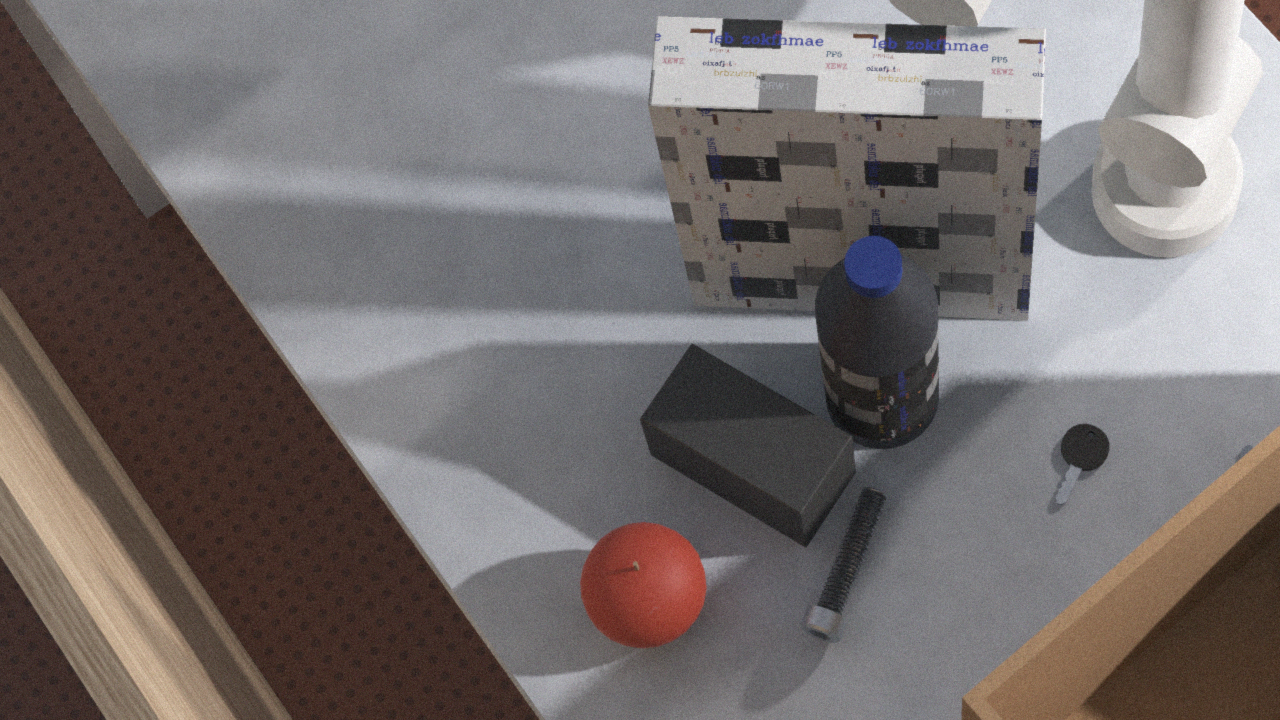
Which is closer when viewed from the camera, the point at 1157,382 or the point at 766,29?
the point at 766,29

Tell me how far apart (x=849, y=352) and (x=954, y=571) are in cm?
17.5

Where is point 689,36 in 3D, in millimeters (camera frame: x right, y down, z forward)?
(26, -167, 1427)

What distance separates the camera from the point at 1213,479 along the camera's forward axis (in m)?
1.598

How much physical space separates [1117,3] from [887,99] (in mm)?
365

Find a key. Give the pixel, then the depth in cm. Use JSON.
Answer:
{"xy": [1081, 455], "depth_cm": 160.7}

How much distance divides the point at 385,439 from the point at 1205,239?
50.1 centimetres

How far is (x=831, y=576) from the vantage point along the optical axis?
1.584 meters

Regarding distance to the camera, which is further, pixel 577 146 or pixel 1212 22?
pixel 577 146

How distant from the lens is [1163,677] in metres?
1.557

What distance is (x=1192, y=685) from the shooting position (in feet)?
5.097

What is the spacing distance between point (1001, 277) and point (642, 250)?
23.0 centimetres

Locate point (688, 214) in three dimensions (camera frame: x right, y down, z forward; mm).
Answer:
(27, -81, 1541)

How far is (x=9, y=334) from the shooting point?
6.929ft

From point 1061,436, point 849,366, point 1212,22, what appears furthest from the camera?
point 1061,436

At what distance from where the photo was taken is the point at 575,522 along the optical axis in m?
1.629

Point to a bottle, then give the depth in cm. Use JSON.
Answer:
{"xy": [879, 344], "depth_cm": 148.4}

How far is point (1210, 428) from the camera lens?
1.609m

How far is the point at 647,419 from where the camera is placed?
157.7cm
